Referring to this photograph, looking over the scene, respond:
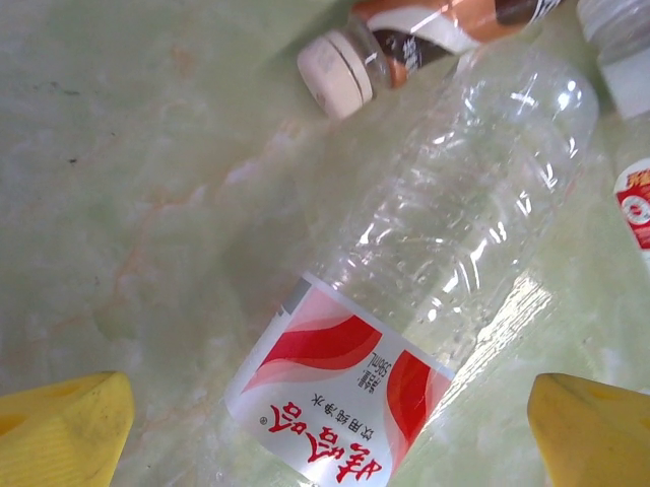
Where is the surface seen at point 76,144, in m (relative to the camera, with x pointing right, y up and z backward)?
(-0.107, 0.043, -0.171)

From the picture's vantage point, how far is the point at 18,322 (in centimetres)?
16.4

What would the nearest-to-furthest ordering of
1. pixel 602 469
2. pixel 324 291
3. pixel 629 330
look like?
pixel 602 469 < pixel 324 291 < pixel 629 330

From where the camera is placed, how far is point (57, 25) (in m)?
0.173

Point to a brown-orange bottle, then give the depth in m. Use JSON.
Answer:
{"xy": [427, 30], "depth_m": 0.151}

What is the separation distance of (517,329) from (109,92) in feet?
0.698

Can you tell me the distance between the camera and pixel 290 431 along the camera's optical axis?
11.3 cm

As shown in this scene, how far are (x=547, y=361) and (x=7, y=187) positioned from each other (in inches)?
9.90

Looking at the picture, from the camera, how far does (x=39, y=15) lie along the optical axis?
173 millimetres

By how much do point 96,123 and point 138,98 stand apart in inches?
0.81

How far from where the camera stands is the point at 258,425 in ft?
0.376

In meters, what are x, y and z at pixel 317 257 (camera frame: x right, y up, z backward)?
(-0.003, -0.006, -0.177)

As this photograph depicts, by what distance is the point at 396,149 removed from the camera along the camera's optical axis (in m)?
0.184

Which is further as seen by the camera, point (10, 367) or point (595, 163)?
point (595, 163)

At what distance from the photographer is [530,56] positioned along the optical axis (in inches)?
7.45

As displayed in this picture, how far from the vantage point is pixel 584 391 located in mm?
79

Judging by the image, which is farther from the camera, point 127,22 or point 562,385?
point 127,22

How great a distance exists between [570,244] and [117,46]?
8.91 inches

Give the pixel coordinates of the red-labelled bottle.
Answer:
(447, 233)

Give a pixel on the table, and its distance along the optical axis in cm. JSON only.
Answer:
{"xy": [122, 152], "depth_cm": 17.2}
